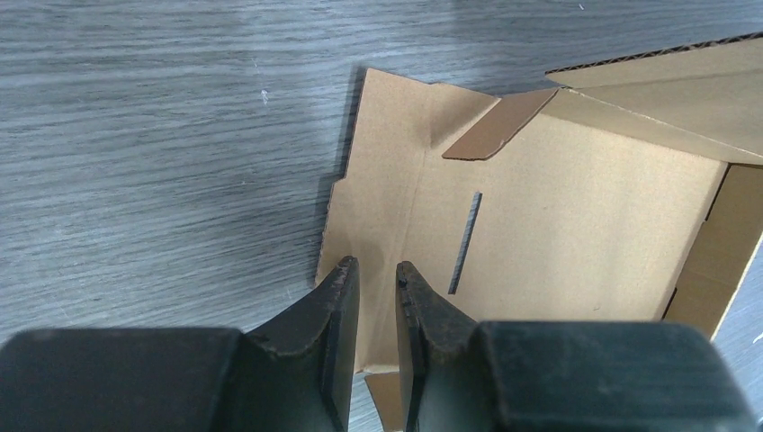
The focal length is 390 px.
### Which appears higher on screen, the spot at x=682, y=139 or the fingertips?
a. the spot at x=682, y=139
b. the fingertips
a

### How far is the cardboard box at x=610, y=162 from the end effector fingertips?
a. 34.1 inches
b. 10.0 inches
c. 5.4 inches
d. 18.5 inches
c

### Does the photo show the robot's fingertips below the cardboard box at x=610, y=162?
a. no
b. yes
b

